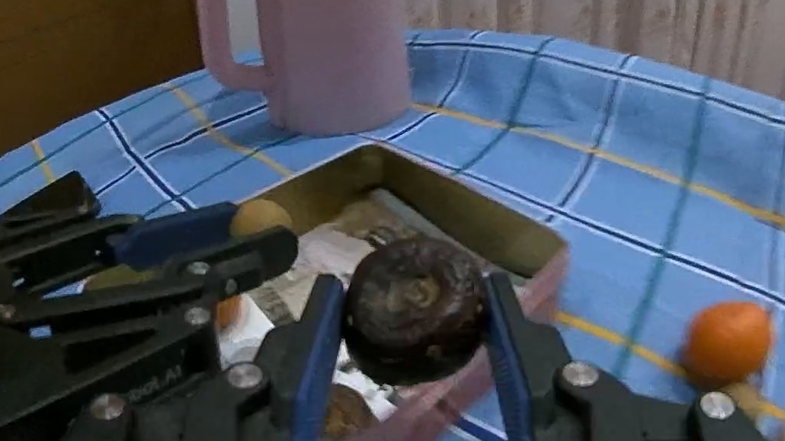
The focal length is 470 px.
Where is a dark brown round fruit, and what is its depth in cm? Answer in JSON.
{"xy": [411, 321], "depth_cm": 10.9}
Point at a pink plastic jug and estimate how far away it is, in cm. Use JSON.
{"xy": [335, 73], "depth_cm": 38.2}
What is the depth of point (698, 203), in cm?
28.4
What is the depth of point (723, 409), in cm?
6.1
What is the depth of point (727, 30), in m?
1.364
